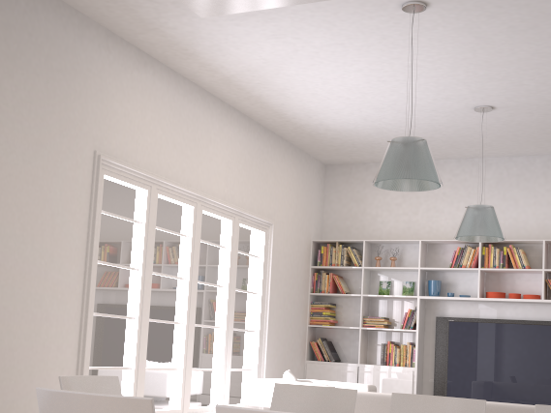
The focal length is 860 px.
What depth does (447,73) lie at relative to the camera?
7.35 meters

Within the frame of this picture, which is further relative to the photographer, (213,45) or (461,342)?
(461,342)

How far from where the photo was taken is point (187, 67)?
24.6 ft

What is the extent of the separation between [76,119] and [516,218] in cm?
567

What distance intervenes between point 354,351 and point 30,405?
5.38 m

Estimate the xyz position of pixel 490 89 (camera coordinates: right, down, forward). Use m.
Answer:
(1.88, -1.02, 7.74)

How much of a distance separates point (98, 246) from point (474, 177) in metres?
5.32

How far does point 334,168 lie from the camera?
433 inches

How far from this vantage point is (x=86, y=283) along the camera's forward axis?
6.29 metres

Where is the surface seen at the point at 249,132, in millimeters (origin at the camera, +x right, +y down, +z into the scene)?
(-275, -772, 8979)

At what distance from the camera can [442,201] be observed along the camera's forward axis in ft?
34.0

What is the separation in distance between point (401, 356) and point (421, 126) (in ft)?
8.84

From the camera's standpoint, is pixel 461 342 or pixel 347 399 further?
pixel 461 342

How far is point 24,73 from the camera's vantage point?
574cm

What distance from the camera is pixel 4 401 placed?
5.46 metres

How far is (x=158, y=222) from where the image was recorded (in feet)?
24.2

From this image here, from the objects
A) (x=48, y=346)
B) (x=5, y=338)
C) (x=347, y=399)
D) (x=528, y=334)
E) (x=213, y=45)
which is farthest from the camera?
(x=528, y=334)

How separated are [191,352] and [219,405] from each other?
5.24 m

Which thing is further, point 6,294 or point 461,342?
point 461,342

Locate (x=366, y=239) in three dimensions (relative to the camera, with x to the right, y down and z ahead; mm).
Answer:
(1115, 409, 10661)

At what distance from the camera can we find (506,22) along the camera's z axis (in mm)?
6248

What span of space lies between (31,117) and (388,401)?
3144 millimetres

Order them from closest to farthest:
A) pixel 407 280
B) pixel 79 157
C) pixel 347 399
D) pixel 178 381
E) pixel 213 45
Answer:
pixel 347 399
pixel 79 157
pixel 213 45
pixel 178 381
pixel 407 280
